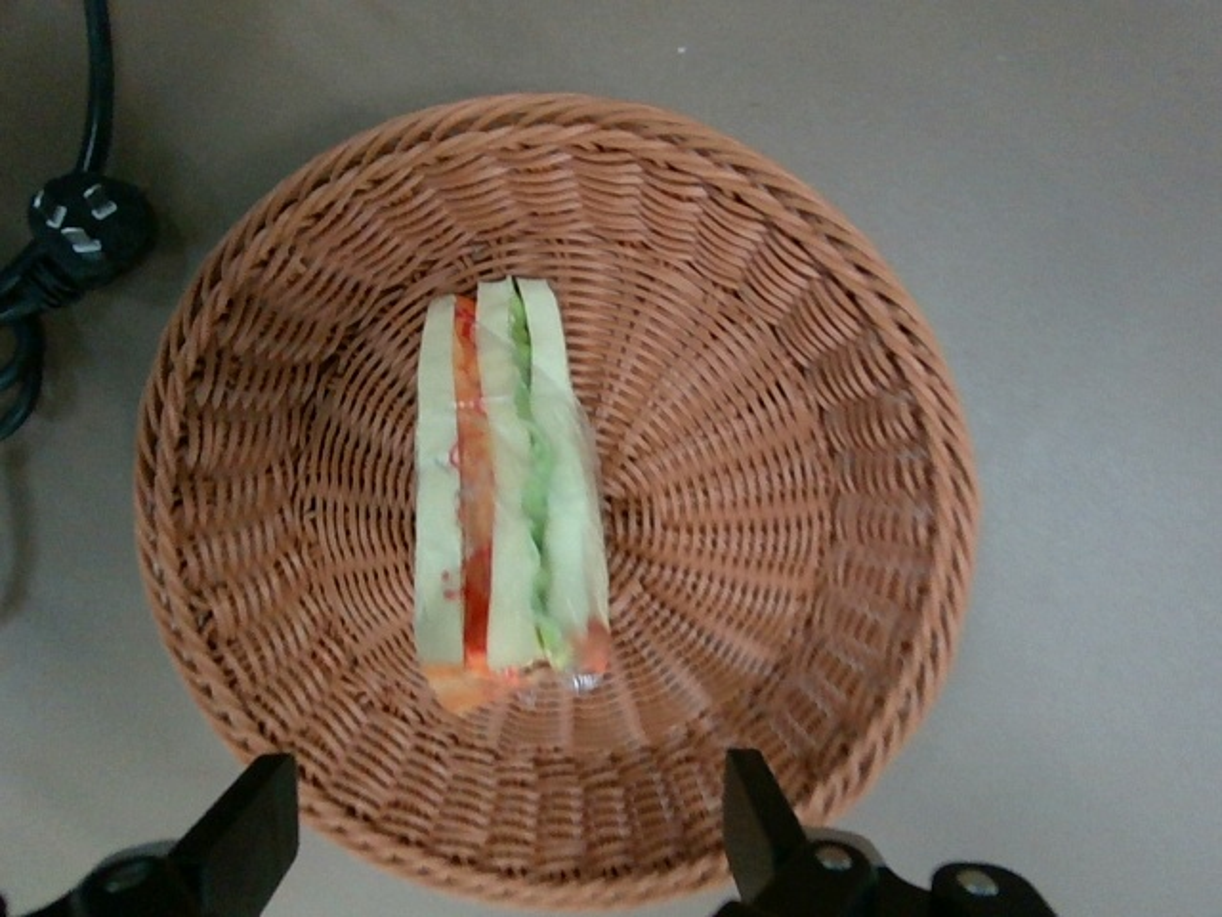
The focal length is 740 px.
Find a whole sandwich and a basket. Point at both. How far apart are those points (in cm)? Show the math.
Whole sandwich: pixel (510, 497), depth ~ 22.9 cm
Basket: pixel (802, 459), depth ~ 28.8 cm
Gap in the image plane ~ 10.6 cm
Depth gap = 28.8 - 22.9 = 5.9 cm
Total distance = sqrt(gap in the image plane**2 + depth gap**2) = sqrt(10.6**2 + 5.9**2) = 12.1 cm
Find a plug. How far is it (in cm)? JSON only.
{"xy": [73, 216], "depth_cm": 26.4}
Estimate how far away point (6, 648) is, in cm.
33.1
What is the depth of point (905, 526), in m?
0.265
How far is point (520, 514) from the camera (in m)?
0.228
